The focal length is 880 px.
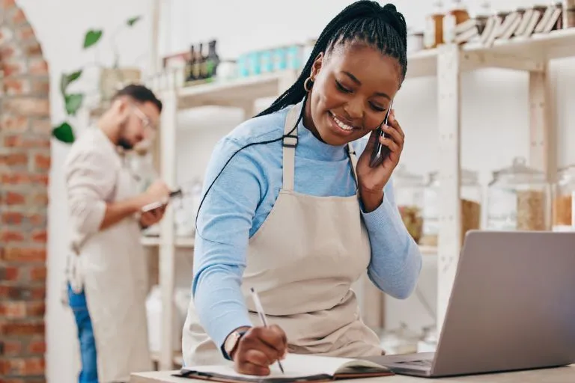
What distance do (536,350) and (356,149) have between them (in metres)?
0.58

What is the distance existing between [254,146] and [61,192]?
10.8 feet

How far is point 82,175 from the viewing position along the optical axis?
340 cm

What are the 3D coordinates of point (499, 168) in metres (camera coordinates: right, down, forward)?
(0.73, -0.08, 3.04)

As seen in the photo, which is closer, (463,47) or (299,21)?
(463,47)

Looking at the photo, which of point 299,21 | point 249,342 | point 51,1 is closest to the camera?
point 249,342

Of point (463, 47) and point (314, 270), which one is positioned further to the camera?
point (463, 47)

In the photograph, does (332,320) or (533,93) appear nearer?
(332,320)

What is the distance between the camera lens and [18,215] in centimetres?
450

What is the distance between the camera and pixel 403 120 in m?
3.40

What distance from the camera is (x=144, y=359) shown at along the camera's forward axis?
3547 mm

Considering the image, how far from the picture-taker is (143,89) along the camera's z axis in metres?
3.66

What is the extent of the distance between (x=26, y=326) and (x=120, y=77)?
1366 millimetres

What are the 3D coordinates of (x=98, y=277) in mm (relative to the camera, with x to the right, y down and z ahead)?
(-731, 332, 3412)

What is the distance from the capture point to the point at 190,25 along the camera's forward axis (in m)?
4.64

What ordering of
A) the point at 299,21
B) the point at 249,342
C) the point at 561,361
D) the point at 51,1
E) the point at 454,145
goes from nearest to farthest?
the point at 249,342, the point at 561,361, the point at 454,145, the point at 299,21, the point at 51,1

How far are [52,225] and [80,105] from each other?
0.67m

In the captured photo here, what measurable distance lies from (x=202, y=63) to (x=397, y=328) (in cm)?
143

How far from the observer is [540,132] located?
2.89 metres

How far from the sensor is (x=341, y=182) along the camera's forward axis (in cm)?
168

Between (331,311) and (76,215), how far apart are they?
1932mm

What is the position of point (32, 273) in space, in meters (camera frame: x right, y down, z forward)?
(-1.32, 0.42, 4.56)

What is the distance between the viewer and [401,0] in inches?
132
